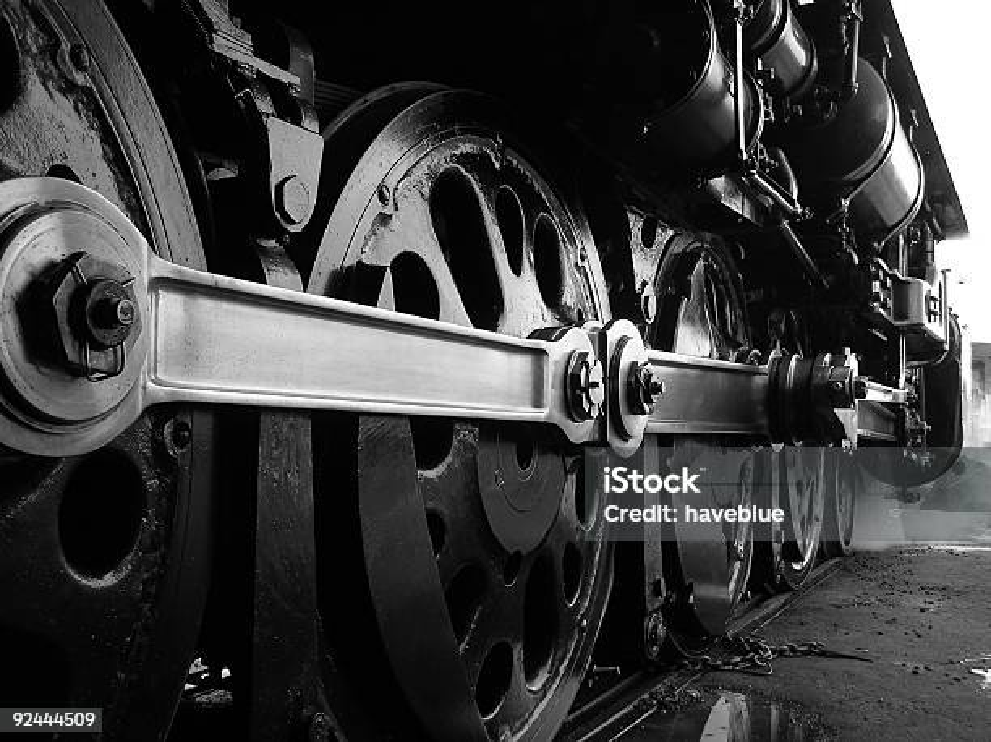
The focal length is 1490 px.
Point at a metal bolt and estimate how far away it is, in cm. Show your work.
Pixel: (585, 386)
Opposite edges: (583, 350), (586, 420)
Span in pixels = √((586 - 583)² + (420 - 350)²) = 70 px
Real span ≈ 20.4 cm
Depth = focal length × real span / span in pixels = 1490 × 20.4 / 70 = 434.2 cm
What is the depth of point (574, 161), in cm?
486.3
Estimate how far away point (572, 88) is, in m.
4.587
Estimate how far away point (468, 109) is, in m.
4.272
